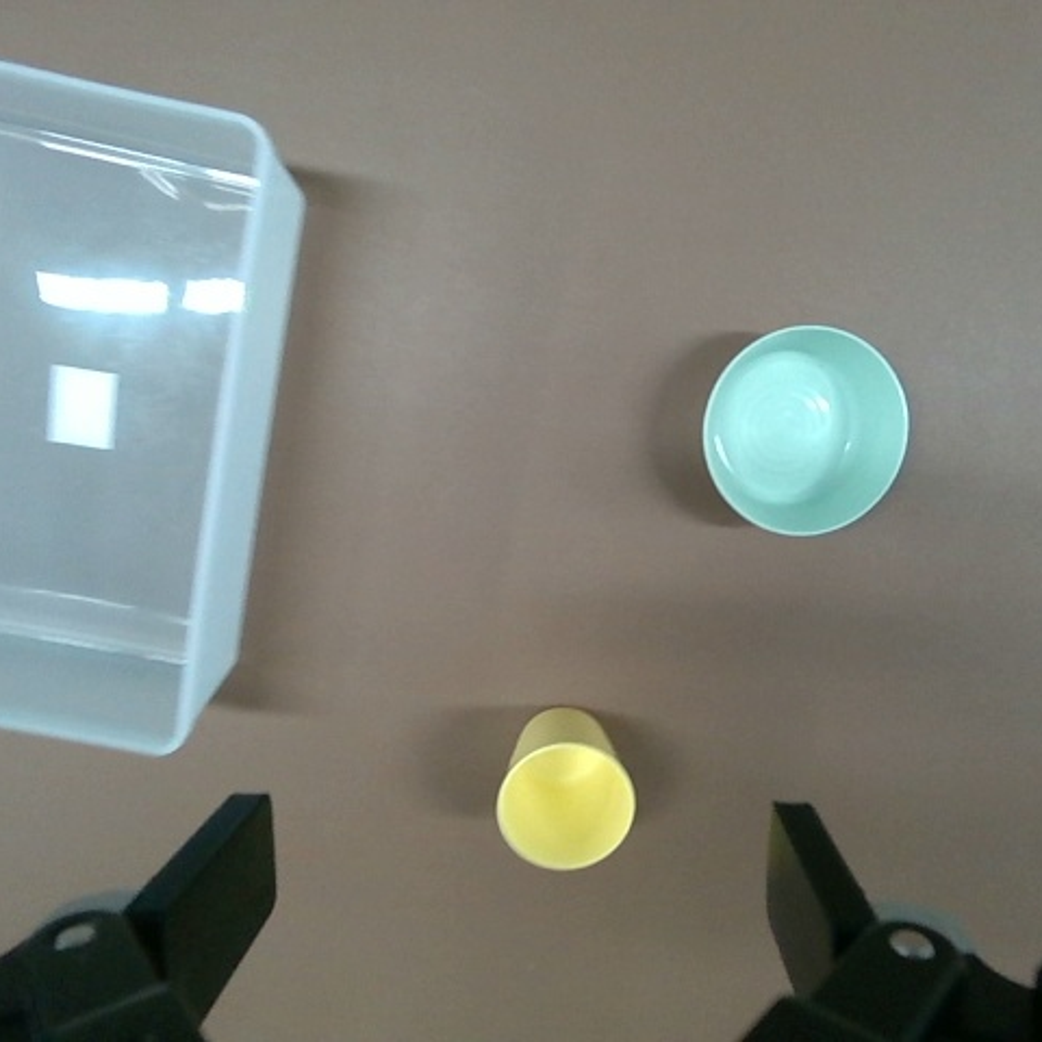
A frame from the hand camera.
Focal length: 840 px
Where should a robot be, right or left of the mint-green bowl located at column 808, row 407, to push it away from the side edge of the picture it's nearest? Right
Within the frame, could more equal-width items be lined up side by side to the right of the mint-green bowl located at column 808, row 407 than to its left? No
